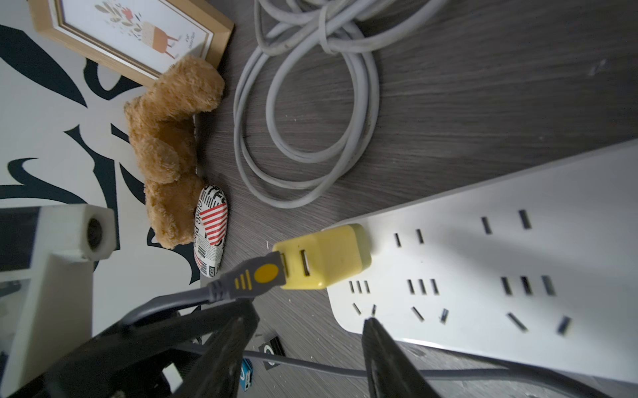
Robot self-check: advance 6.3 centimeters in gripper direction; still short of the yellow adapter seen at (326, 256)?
No.
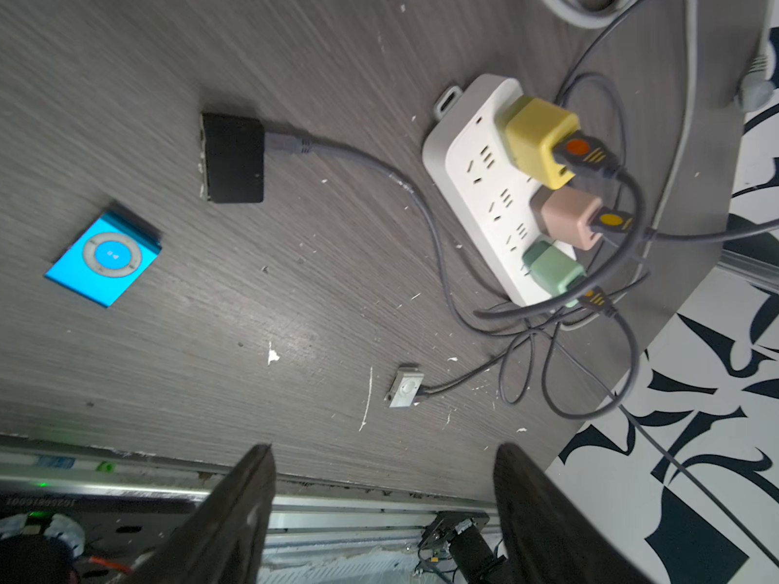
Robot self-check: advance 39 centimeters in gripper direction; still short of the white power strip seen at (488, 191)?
No.
